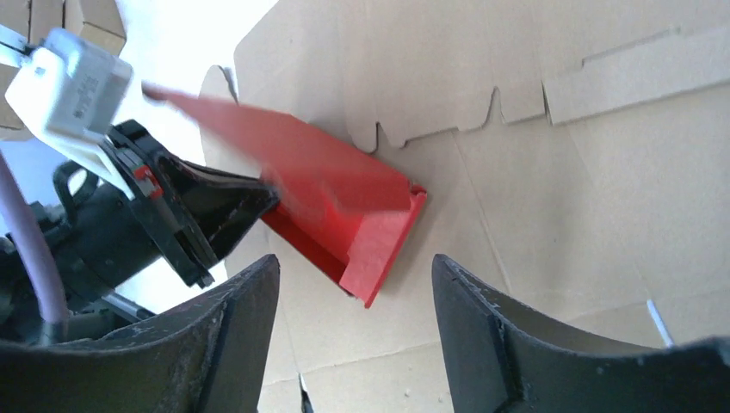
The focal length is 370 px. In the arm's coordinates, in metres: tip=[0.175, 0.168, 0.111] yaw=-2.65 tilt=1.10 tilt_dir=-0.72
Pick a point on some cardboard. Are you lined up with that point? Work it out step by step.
Cardboard: at (675, 64)
Going straight down, the gripper lands at: (448, 258)
Offset right in the picture ≈ 0.116 m
Offset up in the picture ≈ 0.089 m
Picture right, in the arm's axes = (cos(yaw), sin(yaw)) = (cos(-2.65), sin(-2.65)) = (-0.882, -0.472)
Picture up, in the arm's axes = (-sin(yaw), cos(yaw)) = (0.472, -0.882)
Move = offset right × picture right + offset up × picture up = 0.116 × (-0.882, -0.472) + 0.089 × (0.472, -0.882) = (-0.060, -0.133) m
Goal = tip + move = (0.175, 0.168) + (-0.060, -0.133) = (0.115, 0.035) m
Length of the move = √((-0.060)² + (-0.133)²) = 0.146 m
Lined up (within 0.02 m)? 0.146 ≥ 0.02, so no
